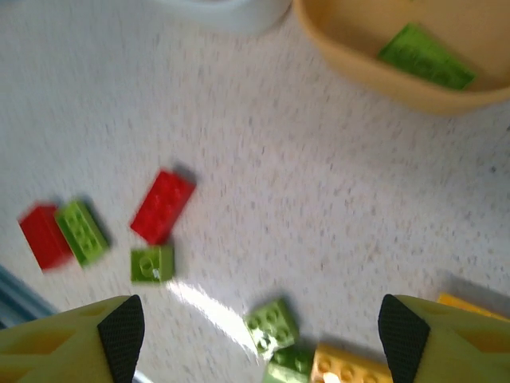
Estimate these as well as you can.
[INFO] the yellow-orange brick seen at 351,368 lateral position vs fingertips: 6.6 cm to the right
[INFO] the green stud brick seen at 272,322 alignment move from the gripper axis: 1.1 cm to the right, 11.9 cm down
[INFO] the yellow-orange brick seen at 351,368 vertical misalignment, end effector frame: 13.6 cm down
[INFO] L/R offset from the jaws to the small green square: 9.3 cm to the left
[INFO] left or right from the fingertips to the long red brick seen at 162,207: Left
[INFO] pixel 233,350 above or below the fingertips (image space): Below
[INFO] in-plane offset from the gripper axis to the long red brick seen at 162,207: 8.5 cm to the left, 5.8 cm down
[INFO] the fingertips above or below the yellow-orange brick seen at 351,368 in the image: Above
